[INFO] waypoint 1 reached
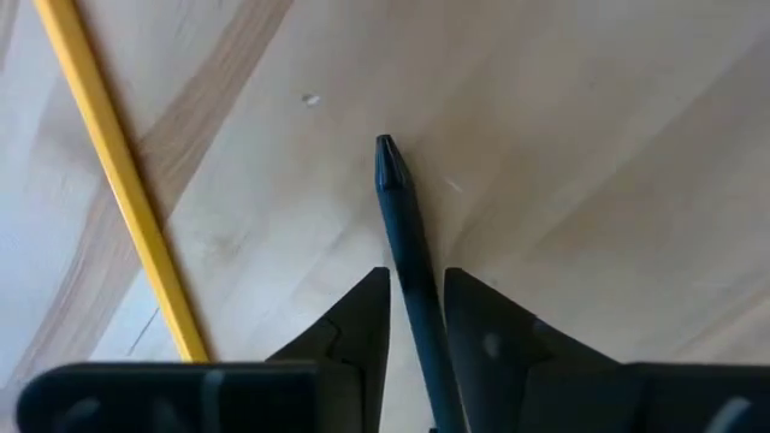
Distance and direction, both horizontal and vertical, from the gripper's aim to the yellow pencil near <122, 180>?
About 3.4 in to the left and 1.1 in up.
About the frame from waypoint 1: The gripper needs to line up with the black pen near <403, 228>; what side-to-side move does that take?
Looks like 0.2 in to the left.
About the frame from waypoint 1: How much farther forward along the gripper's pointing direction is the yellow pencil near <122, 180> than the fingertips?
0.4 in or so.
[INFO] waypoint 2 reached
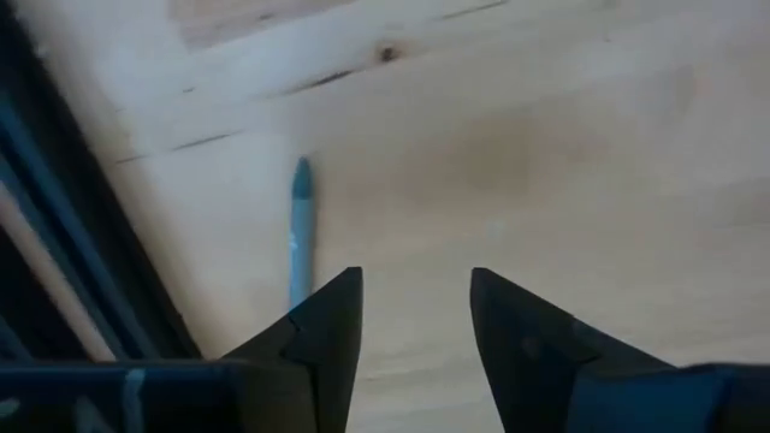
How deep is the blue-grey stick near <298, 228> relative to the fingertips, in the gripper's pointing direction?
Roughly 1.8 in.
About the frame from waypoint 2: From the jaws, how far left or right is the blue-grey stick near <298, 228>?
For the blue-grey stick near <298, 228>: 1.8 in to the left.
